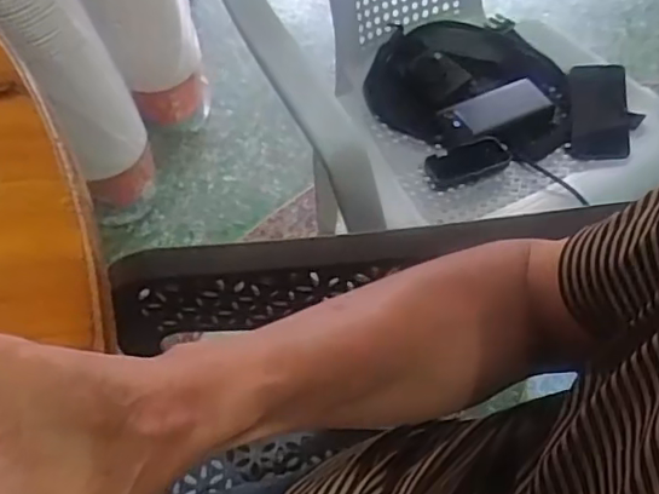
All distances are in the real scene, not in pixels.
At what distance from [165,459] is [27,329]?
189 millimetres

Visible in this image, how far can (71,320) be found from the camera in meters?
0.390

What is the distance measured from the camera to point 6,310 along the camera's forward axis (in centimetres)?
40.2

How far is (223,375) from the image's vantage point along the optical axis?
270mm

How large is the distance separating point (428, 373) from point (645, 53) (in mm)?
1444

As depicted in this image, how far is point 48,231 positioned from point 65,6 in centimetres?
68.8

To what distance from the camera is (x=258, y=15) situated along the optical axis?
2.347ft

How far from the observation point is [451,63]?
971 mm

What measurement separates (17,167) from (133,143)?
79.3 cm

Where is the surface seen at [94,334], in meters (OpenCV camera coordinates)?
(-0.124, 0.048, 0.388)

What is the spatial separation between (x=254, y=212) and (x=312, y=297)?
838 mm

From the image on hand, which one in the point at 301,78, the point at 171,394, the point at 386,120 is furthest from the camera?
the point at 386,120

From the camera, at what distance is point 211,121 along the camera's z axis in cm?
146.7

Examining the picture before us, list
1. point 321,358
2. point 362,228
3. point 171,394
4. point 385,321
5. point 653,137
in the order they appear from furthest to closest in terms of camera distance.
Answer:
point 653,137 > point 362,228 > point 385,321 > point 321,358 > point 171,394

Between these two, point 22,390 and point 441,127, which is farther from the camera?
point 441,127

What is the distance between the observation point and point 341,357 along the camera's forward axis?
30.9cm

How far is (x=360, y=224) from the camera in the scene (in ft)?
2.368

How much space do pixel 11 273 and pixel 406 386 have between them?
0.763 feet

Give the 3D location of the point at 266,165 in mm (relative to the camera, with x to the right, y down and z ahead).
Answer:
(-120, -161, 1402)

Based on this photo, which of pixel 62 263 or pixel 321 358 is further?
pixel 62 263

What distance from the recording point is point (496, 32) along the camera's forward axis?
98.9 cm

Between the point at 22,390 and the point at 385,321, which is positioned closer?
the point at 22,390

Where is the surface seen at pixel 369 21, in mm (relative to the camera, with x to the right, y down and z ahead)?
(58, -312, 965)
